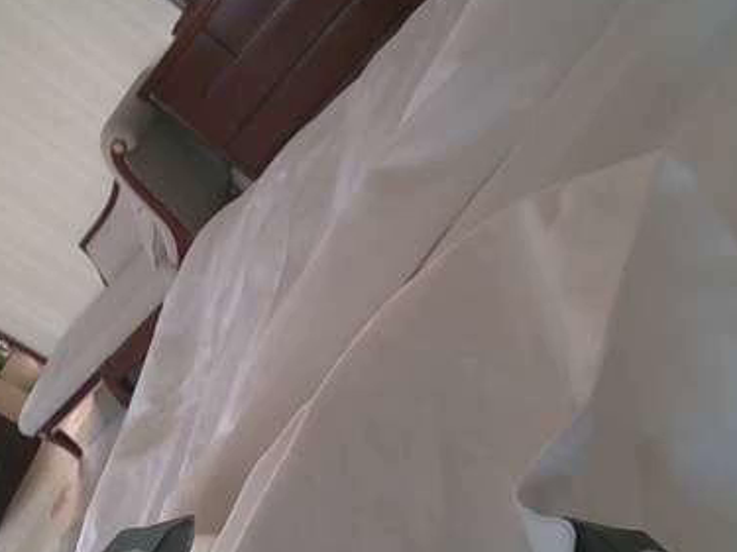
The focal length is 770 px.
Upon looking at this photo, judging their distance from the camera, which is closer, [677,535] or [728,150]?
[677,535]

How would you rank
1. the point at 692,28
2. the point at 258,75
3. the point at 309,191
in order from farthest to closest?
the point at 258,75 > the point at 309,191 > the point at 692,28

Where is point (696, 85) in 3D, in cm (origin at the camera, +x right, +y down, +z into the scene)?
(21.7, -12.5, 52.9)

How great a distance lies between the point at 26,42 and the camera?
3.454 metres

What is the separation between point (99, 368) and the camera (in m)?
3.541

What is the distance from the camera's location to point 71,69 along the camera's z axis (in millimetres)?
3519

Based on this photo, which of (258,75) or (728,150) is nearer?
(728,150)

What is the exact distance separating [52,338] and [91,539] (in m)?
3.695

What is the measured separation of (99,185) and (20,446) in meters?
2.134

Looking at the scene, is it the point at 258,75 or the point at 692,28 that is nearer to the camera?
the point at 692,28

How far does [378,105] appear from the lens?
1268mm

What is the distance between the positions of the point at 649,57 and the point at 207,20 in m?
2.643

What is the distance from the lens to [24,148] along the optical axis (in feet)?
12.315

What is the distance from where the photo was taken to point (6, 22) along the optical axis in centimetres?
340.5

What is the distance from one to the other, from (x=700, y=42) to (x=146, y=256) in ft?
11.211

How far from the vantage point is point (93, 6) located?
3.363 m

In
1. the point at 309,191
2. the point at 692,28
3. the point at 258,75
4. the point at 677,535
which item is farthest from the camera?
the point at 258,75

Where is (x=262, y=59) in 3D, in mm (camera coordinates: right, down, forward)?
(-403, -812, 3002)

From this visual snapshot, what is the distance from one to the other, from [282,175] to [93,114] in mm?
2519

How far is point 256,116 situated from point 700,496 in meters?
2.906

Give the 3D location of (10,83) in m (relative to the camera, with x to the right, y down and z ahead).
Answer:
(-1.637, -0.877, 3.564)

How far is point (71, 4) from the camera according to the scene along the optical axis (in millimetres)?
3360

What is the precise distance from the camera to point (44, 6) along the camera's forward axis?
3.369m
